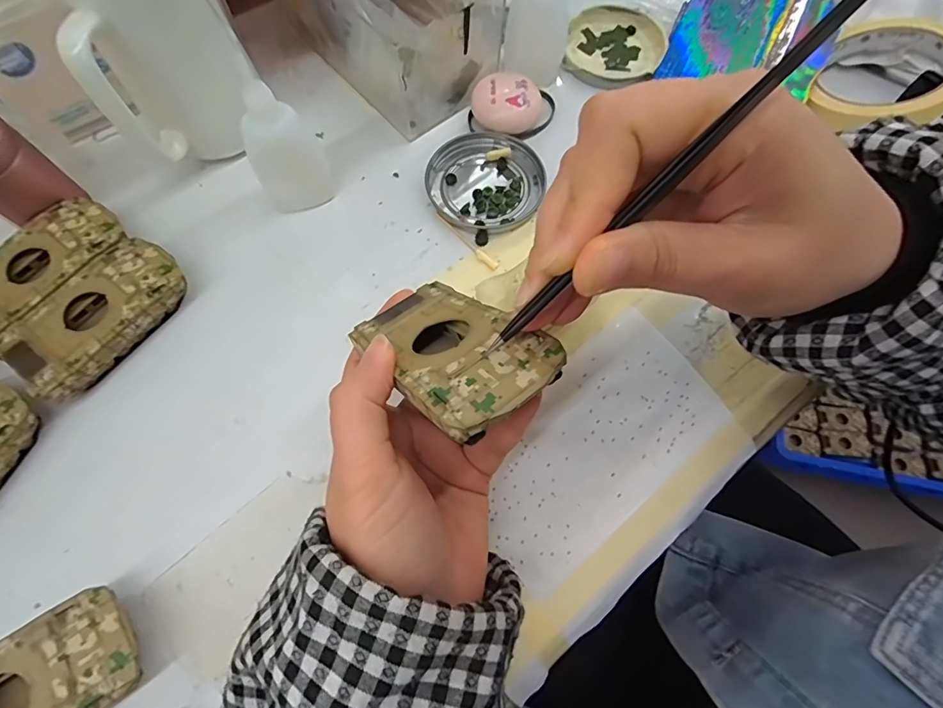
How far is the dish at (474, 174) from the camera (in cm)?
31.8
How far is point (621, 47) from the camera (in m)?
0.36
